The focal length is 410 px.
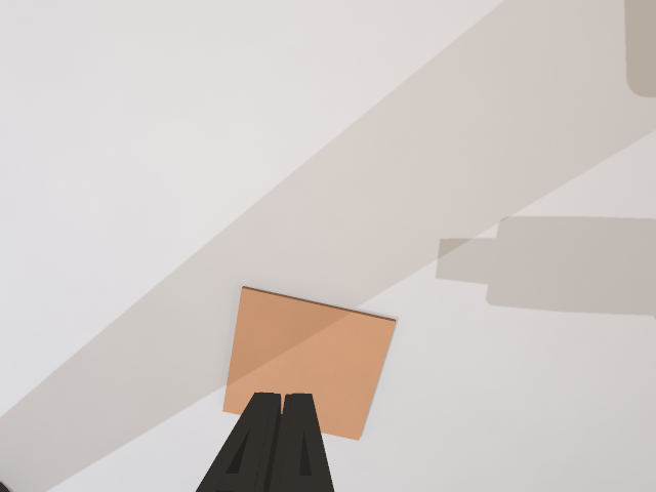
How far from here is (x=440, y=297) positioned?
0.194 metres

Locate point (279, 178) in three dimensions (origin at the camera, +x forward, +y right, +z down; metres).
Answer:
(0.180, -0.021, -0.029)

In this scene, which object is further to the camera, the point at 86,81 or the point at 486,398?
the point at 486,398

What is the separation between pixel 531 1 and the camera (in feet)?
0.498

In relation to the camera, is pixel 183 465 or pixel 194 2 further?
pixel 183 465

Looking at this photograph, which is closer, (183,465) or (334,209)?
(334,209)

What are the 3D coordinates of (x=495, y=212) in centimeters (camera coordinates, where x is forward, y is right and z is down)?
(17.9, 7.3, -1.5)

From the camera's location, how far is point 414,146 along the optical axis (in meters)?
0.172

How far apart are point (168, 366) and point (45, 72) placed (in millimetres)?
147

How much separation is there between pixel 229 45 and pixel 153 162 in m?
0.060

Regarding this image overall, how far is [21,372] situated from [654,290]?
0.322 metres

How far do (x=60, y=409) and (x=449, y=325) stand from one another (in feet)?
0.717

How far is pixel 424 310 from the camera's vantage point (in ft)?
0.646

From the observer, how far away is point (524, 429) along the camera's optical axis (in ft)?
0.712

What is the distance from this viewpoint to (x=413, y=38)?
0.519 ft

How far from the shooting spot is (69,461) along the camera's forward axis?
24.5 centimetres

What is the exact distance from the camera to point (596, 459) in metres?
0.221

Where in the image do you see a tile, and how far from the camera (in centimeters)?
(308, 357), 20.7 centimeters
